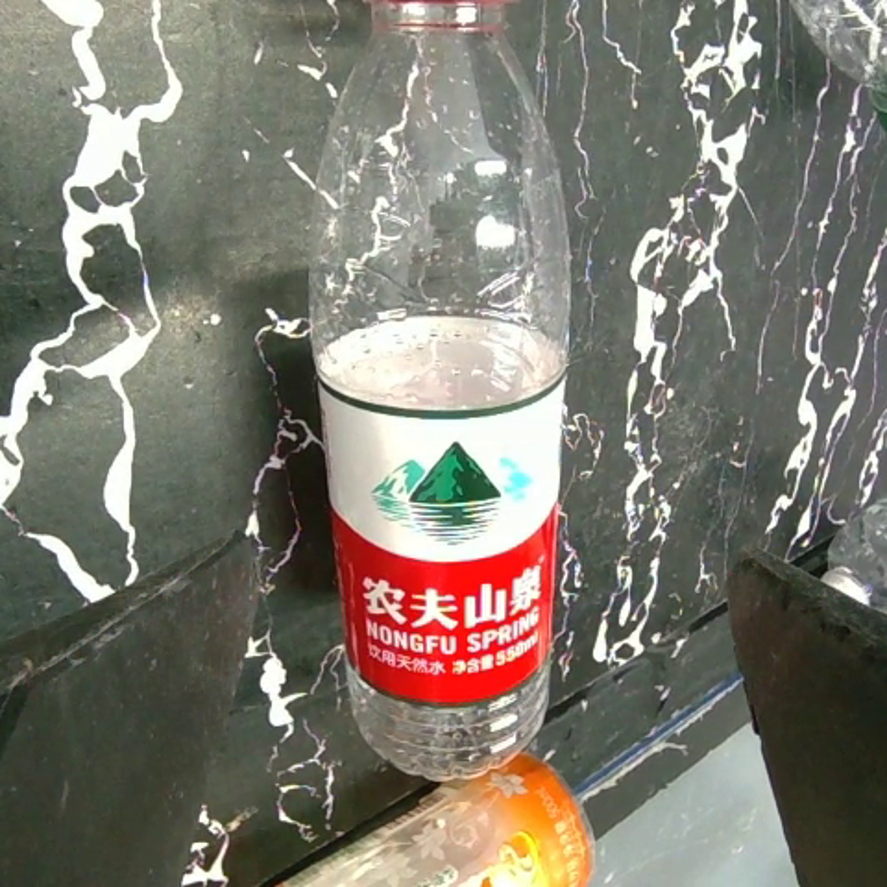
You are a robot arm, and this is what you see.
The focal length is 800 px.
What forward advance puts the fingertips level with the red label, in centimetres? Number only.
1.5
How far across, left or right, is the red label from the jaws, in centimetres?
1.0 to the left
